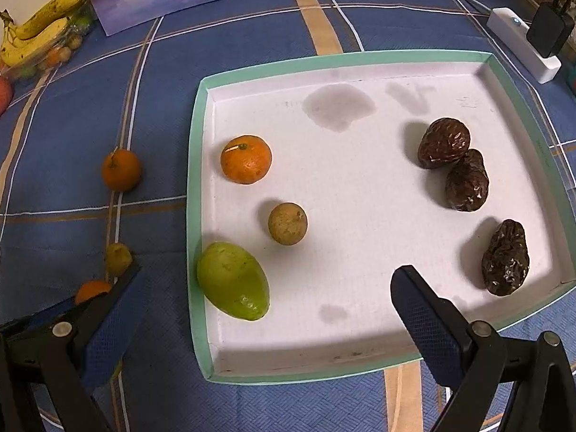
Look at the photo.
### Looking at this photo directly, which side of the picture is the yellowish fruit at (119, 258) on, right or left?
left

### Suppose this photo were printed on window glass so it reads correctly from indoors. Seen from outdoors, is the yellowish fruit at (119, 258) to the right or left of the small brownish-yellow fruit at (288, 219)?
right

